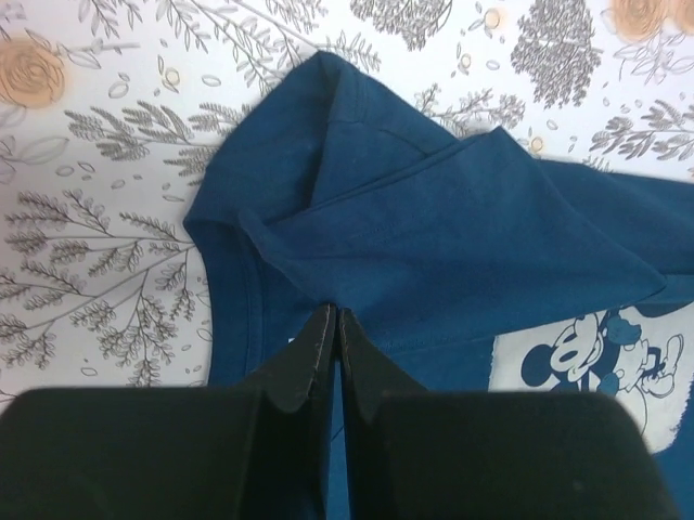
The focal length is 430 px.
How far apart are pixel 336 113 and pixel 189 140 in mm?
69

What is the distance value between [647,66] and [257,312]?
270mm

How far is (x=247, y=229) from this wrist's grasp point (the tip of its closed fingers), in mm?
65

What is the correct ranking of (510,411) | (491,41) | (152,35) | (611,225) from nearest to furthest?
1. (510,411)
2. (152,35)
3. (491,41)
4. (611,225)

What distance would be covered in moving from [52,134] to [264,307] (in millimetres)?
118

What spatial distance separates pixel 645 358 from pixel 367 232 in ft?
0.80

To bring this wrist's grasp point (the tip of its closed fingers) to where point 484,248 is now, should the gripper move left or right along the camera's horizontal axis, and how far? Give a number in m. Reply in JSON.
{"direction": "right", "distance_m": 0.074}

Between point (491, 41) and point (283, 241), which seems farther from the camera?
point (491, 41)

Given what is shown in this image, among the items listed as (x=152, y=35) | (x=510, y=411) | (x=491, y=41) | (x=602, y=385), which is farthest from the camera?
(x=602, y=385)

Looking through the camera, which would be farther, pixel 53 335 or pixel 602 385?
pixel 602 385

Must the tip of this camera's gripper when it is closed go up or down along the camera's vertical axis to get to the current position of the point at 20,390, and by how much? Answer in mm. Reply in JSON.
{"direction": "down", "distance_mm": 41}

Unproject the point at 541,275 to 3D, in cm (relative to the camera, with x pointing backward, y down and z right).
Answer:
(-21.5, 0.6, 10.3)

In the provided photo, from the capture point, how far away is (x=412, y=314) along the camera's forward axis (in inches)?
7.97

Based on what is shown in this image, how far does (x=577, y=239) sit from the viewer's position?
0.21 meters

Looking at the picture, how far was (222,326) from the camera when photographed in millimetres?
210

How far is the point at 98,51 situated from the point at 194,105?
0.04 m

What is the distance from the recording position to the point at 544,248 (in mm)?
215

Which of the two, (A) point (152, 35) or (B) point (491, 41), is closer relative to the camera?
(A) point (152, 35)

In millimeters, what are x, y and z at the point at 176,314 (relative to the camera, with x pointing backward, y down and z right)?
(-209, 25, -80)

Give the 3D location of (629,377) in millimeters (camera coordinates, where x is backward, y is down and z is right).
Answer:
(-300, 81, 208)

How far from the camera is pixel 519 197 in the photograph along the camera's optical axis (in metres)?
0.22

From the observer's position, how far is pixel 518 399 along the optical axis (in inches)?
1.29

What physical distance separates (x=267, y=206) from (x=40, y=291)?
0.11m

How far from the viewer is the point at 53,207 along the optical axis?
0.18 m

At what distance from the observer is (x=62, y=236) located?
0.19m

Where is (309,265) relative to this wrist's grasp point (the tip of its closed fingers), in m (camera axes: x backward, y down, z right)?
(-0.037, -0.017, -0.011)

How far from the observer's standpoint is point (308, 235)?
19.3 cm
